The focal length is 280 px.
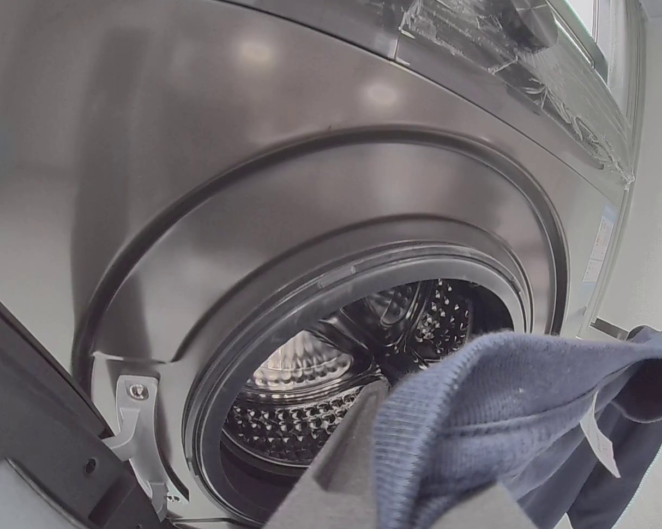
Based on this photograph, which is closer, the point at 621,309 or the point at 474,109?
the point at 474,109

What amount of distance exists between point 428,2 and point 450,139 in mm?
78

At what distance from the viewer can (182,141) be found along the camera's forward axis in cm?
10.9

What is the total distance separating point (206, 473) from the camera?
0.18 metres

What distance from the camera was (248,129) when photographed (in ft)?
0.38

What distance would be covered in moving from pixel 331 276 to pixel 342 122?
0.260 feet

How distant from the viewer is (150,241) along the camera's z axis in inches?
4.80

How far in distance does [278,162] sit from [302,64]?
4.6cm

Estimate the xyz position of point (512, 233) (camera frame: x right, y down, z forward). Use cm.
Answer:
(14.6, -2.4, 19.9)

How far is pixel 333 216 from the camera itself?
0.486 feet

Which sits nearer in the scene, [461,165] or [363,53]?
[363,53]

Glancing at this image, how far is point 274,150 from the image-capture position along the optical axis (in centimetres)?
12.2

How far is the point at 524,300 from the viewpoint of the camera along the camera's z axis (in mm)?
233

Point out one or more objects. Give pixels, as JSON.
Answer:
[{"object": "blue cloth", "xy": [523, 408]}]

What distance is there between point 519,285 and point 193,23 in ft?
0.95

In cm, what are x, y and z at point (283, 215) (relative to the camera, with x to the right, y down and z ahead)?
(-2.4, -2.4, 14.0)

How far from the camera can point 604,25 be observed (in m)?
0.89

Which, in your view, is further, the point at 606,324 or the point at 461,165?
the point at 606,324
